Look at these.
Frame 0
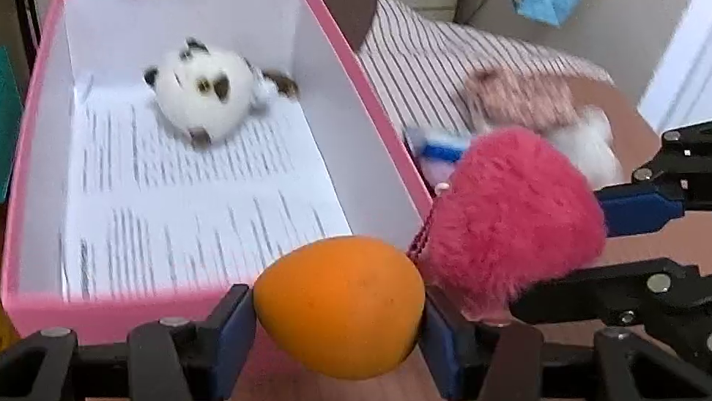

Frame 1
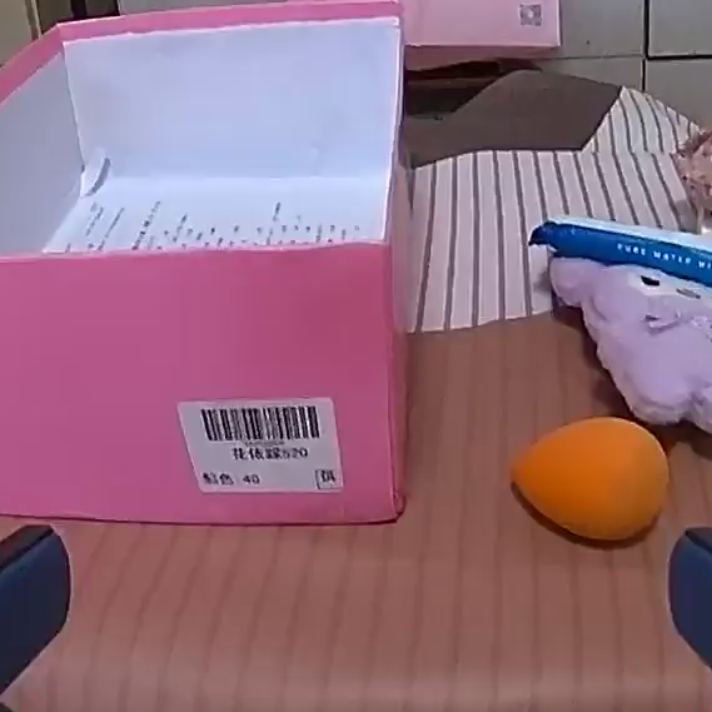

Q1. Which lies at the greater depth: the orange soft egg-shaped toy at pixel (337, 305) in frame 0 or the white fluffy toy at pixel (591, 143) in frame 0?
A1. The farther one is the white fluffy toy.

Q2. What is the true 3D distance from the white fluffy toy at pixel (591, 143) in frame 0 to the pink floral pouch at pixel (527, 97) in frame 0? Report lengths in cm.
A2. Just about 6.9 centimeters.

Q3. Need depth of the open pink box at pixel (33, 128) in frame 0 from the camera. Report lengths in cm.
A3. Roughly 27.8 centimeters from the viewpoint.

